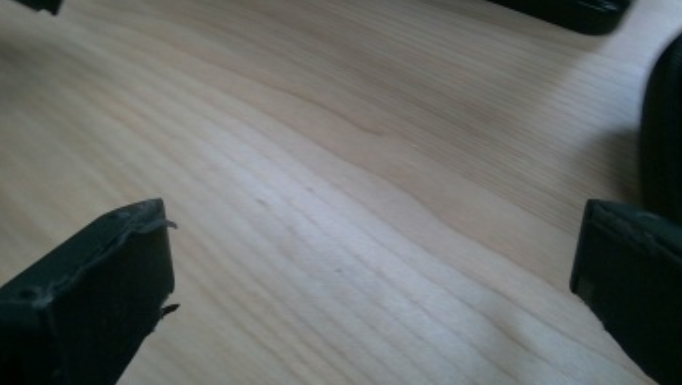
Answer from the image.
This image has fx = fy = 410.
What is the distance between the camera and the spot at pixel x=34, y=107 in centimetres?

~17.0 cm

Can you tell me whether the spot at pixel x=4, y=350 or the spot at pixel x=446, y=194 is closer to the camera?

The spot at pixel x=4, y=350

Which object, the spot at pixel x=203, y=104 or the spot at pixel x=269, y=207, has more distance to the camera?

The spot at pixel x=203, y=104

Along the viewing direction, how far away is the spot at pixel x=211, y=267 in centimetres?

~13.2 cm

